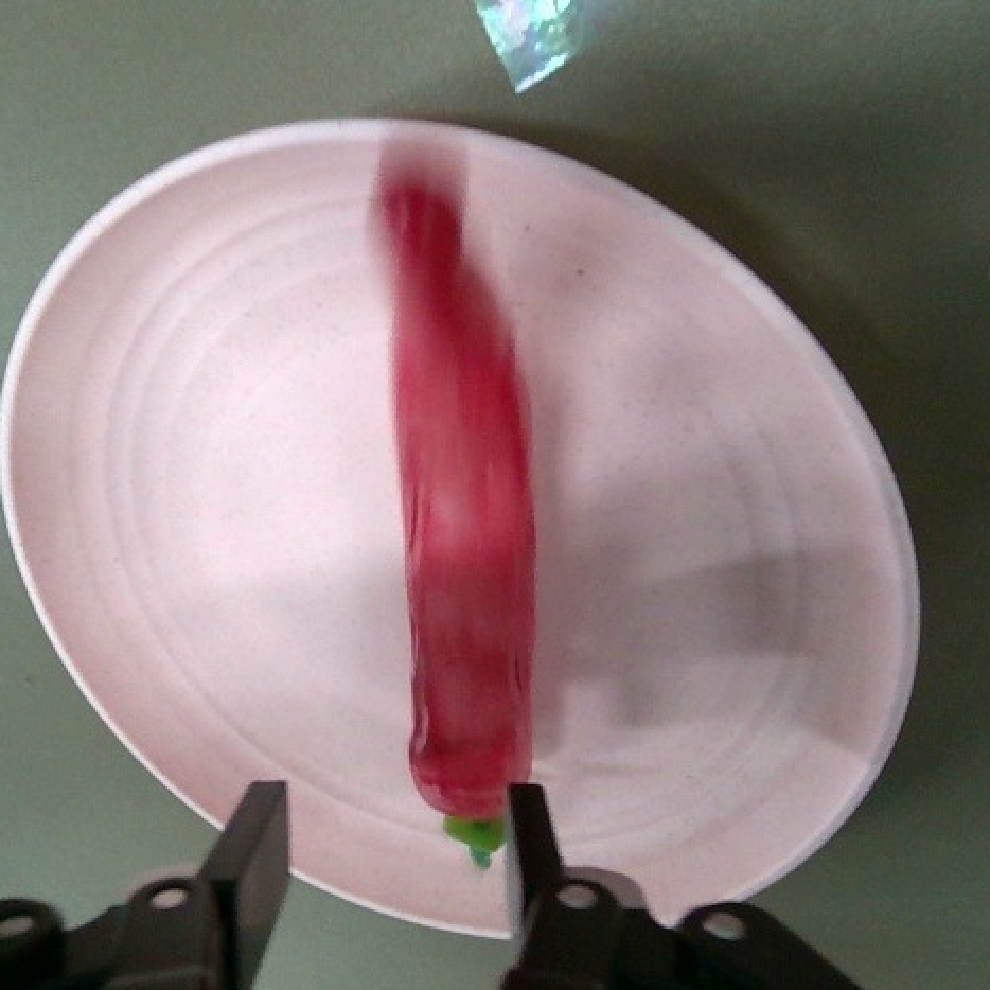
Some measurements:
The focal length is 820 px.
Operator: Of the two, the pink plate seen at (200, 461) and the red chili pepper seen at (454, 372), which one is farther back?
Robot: the pink plate
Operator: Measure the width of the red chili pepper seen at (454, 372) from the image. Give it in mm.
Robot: ~24 mm
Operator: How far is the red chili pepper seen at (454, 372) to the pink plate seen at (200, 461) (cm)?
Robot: ~7.6 cm
